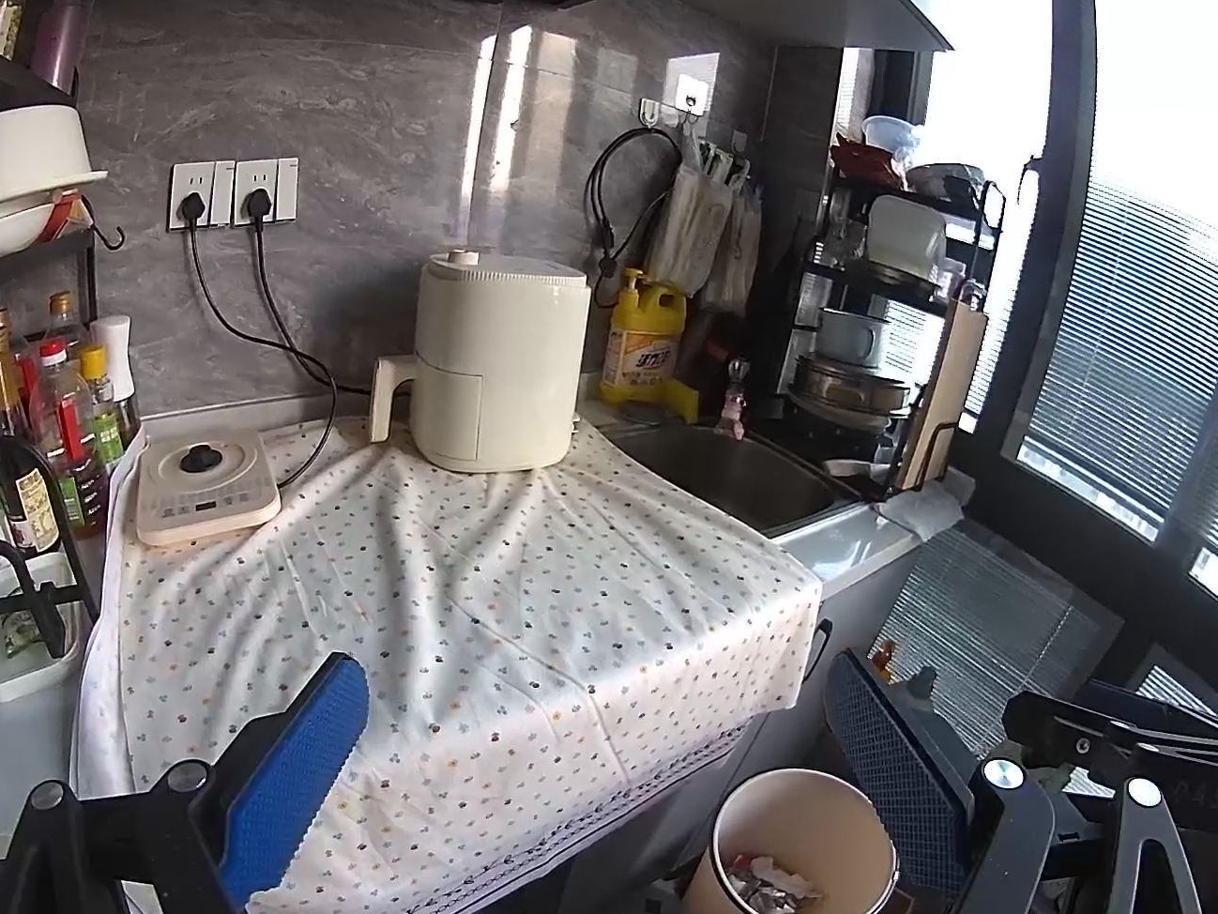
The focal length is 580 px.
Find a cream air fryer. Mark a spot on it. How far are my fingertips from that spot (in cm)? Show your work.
Where the fingertips would meet: at (591, 645), depth ≈ 13.1 cm
Cream air fryer: at (496, 383), depth ≈ 66.8 cm
Ahead = object depth - fingertip depth = 66.8 - 13.1 = 53.7 cm
Right of the fingertips ≈ -11.3 cm
Down from the fingertips ≈ -16.6 cm
Distance = √(ahead² + right² + down²) = √(53.7² + (-11.3)² + (-16.6)²) = 57.3 cm
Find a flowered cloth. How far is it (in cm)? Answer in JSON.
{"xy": [445, 627], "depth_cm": 47.7}
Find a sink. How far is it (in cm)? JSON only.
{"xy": [726, 477], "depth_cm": 102.6}
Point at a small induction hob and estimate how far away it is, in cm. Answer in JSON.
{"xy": [205, 486], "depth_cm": 55.3}
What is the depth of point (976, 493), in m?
0.897
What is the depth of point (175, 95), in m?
0.444
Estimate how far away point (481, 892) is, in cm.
49.7
